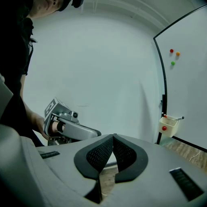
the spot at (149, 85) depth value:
0.786 m
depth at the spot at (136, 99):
0.765 m
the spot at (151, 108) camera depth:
0.822 m
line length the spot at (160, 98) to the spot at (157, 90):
0.167 m
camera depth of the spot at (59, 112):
0.155 m
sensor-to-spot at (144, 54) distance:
0.746 m
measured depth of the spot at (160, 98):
0.831 m
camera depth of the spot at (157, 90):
0.824 m
